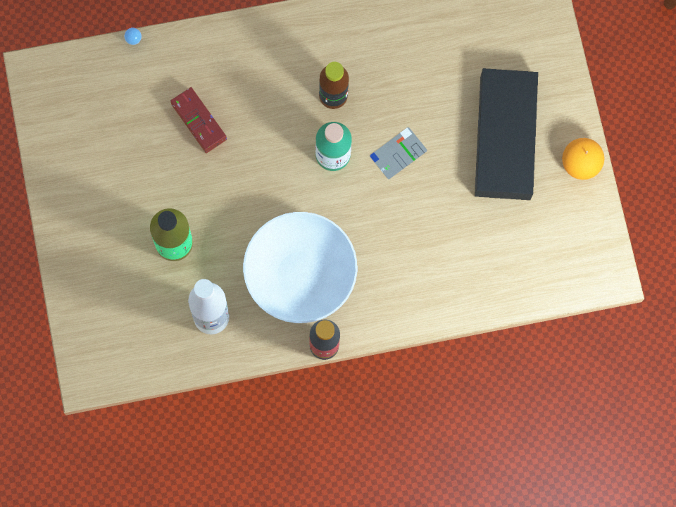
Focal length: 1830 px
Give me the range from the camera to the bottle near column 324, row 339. ~2.93 meters
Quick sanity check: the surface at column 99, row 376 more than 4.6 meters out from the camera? nope
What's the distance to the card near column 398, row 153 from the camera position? ~3.14 meters
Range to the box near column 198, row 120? ~3.12 meters
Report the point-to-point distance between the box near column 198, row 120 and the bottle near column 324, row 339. ~0.47 meters
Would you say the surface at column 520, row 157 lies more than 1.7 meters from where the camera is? yep
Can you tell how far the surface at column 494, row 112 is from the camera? ~3.12 meters
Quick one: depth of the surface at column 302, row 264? ~3.09 meters
